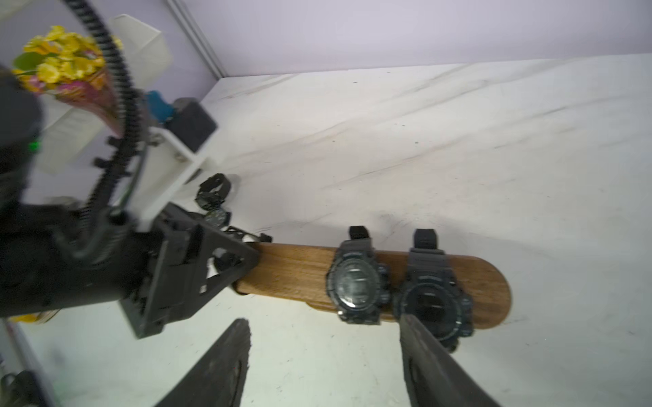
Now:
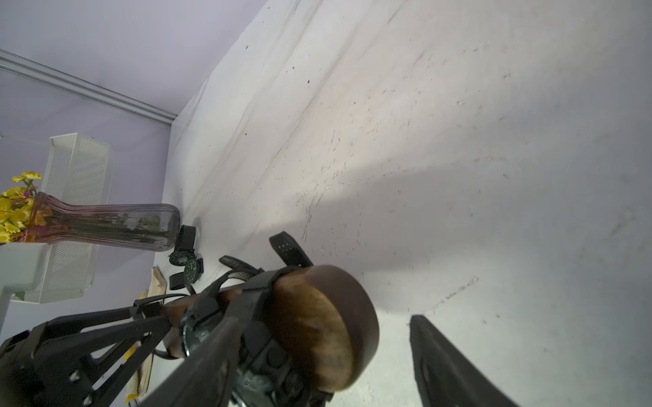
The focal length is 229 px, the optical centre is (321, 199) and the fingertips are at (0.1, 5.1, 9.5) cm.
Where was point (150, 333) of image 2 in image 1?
[243, 259]
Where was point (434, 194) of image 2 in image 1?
[506, 259]
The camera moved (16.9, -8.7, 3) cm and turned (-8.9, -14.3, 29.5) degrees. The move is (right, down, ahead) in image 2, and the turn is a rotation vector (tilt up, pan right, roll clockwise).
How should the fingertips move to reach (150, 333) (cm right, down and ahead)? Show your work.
In image 1: (243, 259)
Lens distortion: small
Corrected for the turn = (243, 259) rotated by (8.9, 14.3, -29.5) degrees = (330, 236)
Disparity in x = 330 - 150 = 180 px
Pixels from centre = 330 - 321 = 9 px
Depth = (focal length * move right - pixels from centre * move ahead) / disparity = (229 * 16.9 - 9 * 3) / 180 = (3870.1 - 27) / 180 = 3843.1 / 180 = 21.4 cm
Right of the camera: about -16.1 cm
Down from the camera: about 11.8 cm
Offset = (right, down, depth) - fingertips = (-16.1, 11.8, 21.4) - (0.1, 5.1, 9.5) = (-16.2, 6.7, 11.9) cm
Between the fingers? no
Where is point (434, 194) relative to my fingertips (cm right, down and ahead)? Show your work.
In image 1: (506, 259)
Lens distortion: small
Corrected for the turn = (506, 259) rotated by (8.9, 14.3, -29.5) degrees = (625, 90)
Disparity in x = 625 - 434 = 191 px
Pixels from centre = 625 - 321 = 304 px
Depth = (focal length * move right - pixels from centre * move ahead) / disparity = (229 * 16.9 - 304 * 3) / 191 = (3870.1 - 912) / 191 = 2958.1 / 191 = 15.5 cm
Right of the camera = (x - centre x) * depth / focal length = (434 - 321) * 15.5 / 229 = 7.6 cm
Down from the camera = (y - centre y) * depth / focal length = (194 - 199) * 15.5 / 229 = -0.3 cm
Offset = (right, down, depth) - fingertips = (7.6, -0.3, 15.5) - (0.1, 5.1, 9.5) = (7.5, -5.4, 6.0) cm
Between the fingers? no
